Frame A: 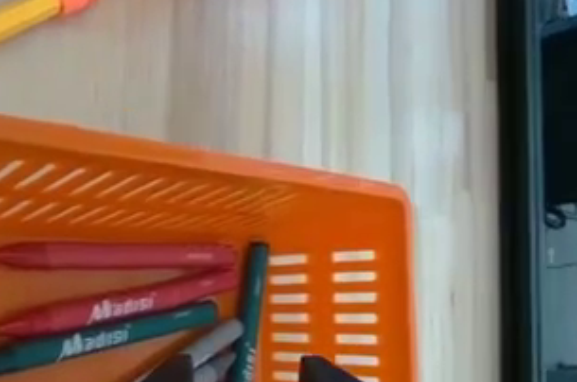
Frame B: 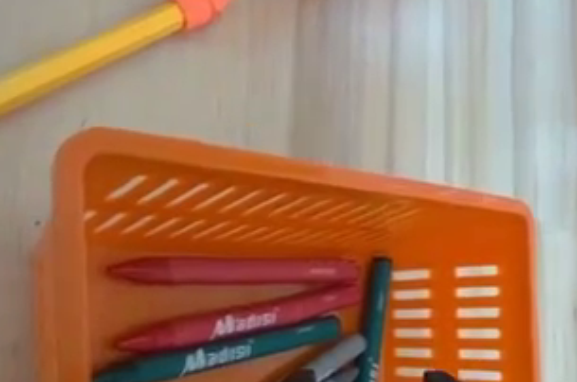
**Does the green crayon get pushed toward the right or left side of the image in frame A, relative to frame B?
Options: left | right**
left

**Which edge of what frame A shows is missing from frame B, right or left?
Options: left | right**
right

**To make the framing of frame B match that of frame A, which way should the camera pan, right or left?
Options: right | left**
right

